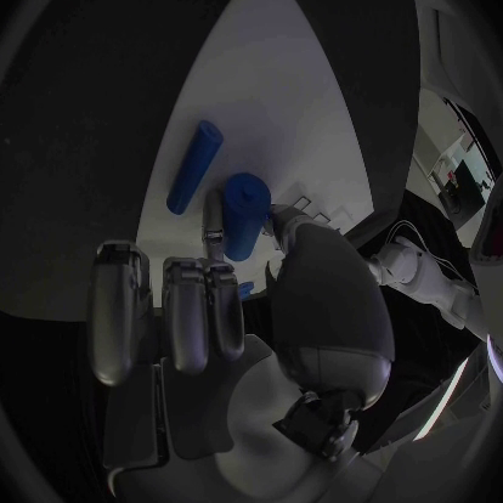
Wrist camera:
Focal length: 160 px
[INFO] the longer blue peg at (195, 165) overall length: 2 inches
